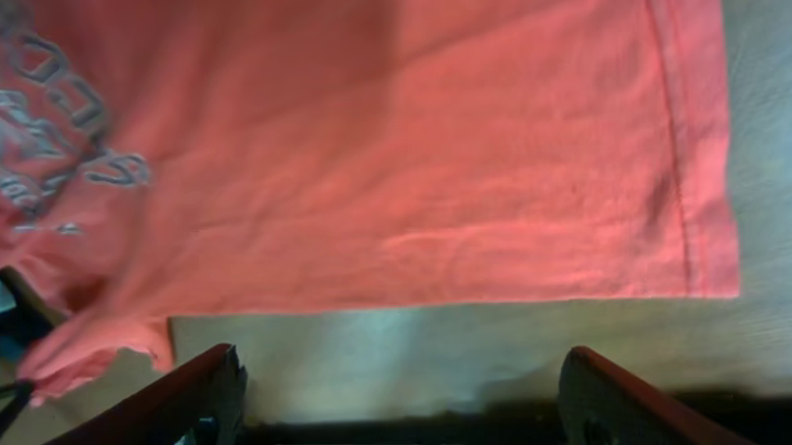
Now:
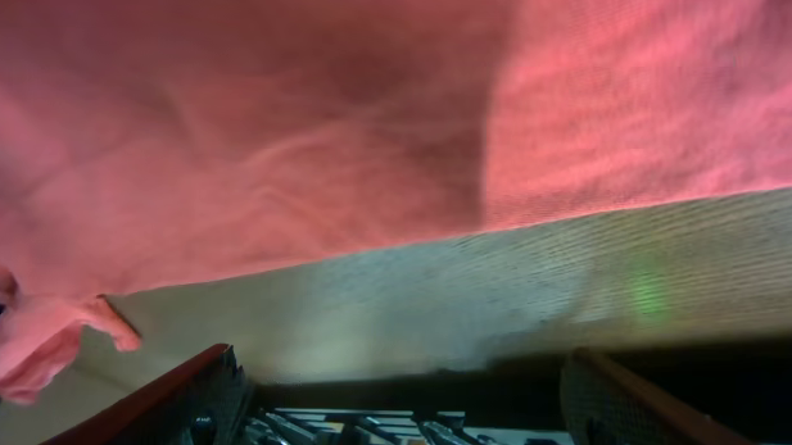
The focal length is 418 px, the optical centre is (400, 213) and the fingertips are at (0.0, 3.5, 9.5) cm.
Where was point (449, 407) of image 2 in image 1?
[453, 439]
